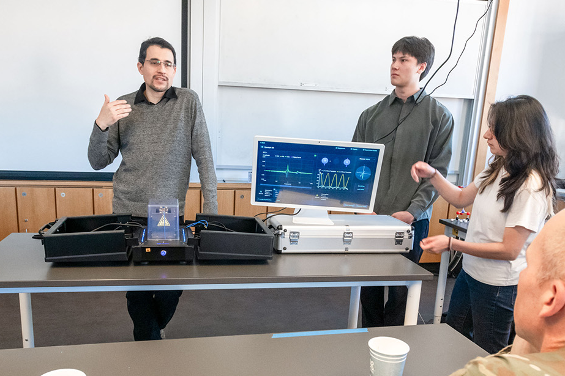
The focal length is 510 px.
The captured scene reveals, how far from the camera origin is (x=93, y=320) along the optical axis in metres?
3.30

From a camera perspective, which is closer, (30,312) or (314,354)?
(314,354)

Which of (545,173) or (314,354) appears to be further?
(545,173)

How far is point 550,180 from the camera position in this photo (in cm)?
193

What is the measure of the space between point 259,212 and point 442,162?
1.78m

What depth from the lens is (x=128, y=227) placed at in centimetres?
217

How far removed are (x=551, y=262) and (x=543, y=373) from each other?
0.19 metres

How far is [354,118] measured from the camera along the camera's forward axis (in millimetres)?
4782

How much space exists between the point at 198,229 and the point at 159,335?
75 centimetres

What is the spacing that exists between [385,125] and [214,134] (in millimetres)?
1880

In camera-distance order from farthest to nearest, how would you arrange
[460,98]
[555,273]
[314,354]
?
1. [460,98]
2. [314,354]
3. [555,273]

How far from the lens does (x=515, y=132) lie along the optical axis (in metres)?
1.93

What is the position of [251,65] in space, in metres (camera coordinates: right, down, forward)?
(-0.27, -1.01, 4.38)

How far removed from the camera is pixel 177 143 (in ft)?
8.30

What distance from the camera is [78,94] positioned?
4.11 meters

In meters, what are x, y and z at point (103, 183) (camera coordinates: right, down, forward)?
(-1.42, -0.02, 4.01)

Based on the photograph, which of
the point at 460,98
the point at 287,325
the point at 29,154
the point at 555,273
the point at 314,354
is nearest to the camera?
the point at 555,273

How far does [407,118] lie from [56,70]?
277cm

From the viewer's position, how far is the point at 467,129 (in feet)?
16.6

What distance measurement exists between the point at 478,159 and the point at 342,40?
1.76 metres

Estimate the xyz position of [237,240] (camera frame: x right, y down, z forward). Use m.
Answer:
(-0.18, 0.22, 2.04)

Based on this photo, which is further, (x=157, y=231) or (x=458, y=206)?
(x=458, y=206)

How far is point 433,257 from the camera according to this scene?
478 centimetres
